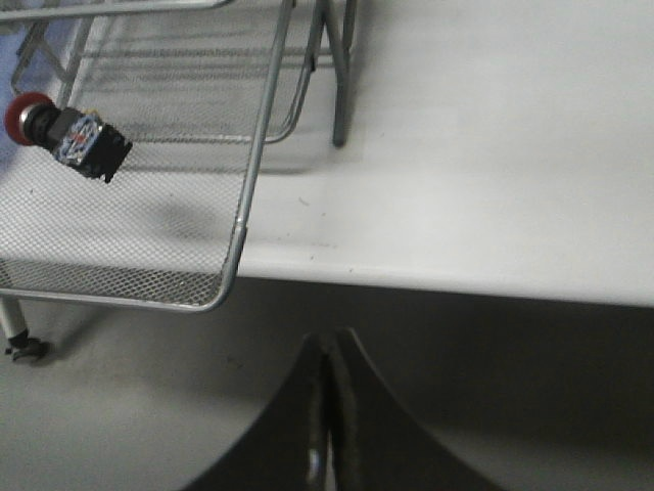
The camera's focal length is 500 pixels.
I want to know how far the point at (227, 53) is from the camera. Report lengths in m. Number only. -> 0.473
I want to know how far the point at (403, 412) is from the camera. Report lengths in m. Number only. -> 0.078
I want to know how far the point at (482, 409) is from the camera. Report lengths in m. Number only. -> 0.979
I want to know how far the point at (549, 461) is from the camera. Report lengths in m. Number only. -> 0.919
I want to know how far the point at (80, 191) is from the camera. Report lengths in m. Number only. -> 0.453
